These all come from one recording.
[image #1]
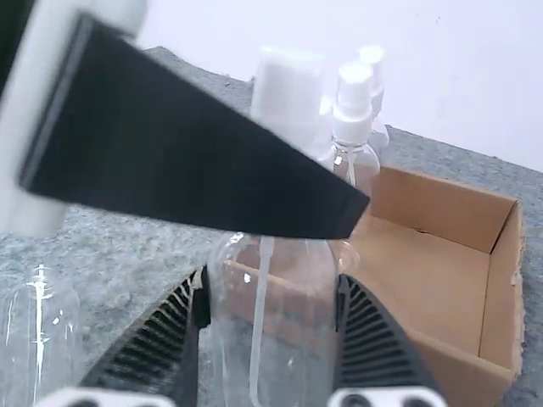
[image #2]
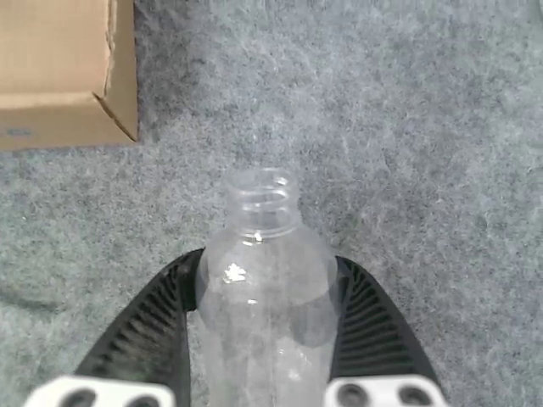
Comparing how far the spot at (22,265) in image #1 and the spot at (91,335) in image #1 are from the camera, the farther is the spot at (22,265) in image #1.
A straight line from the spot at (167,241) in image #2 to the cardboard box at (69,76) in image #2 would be 3.7 inches long.
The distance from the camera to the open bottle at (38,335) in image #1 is 9.2 inches.
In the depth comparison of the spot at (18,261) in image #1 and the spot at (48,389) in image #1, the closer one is the spot at (48,389) in image #1.
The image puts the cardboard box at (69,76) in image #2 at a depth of 7.4 inches.
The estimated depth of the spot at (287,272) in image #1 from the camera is 4.5 inches.
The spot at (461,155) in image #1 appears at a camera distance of 17.0 inches.
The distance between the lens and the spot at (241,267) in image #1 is 4.5 inches.
